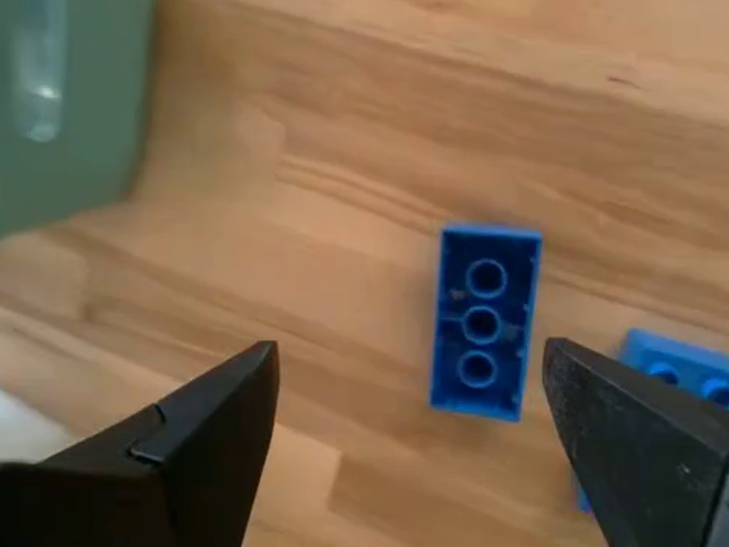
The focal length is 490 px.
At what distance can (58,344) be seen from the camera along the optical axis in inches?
9.89

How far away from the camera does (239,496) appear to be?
0.273ft

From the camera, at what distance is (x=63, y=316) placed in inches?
9.70

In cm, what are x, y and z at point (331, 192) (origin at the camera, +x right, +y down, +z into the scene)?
(-1.3, -3.2, 19.5)

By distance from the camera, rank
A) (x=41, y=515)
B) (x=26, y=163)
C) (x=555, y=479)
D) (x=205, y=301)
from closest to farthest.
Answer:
(x=41, y=515), (x=26, y=163), (x=555, y=479), (x=205, y=301)

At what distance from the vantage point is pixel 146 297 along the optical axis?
230 millimetres

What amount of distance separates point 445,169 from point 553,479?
0.422 ft

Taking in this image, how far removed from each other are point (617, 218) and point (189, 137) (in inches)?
6.66

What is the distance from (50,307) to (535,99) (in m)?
0.24

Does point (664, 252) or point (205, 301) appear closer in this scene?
point (664, 252)

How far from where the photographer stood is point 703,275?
0.17m

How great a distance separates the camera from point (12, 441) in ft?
0.89

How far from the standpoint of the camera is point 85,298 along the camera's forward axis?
0.24 meters

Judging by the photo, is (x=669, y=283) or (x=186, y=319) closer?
(x=669, y=283)

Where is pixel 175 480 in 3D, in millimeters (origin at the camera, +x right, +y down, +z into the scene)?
(-24, 26, 63)

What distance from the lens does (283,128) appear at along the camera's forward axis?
0.20 m

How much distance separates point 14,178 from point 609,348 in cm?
20.5

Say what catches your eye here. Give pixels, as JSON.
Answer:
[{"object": "blue block", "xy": [485, 321]}]
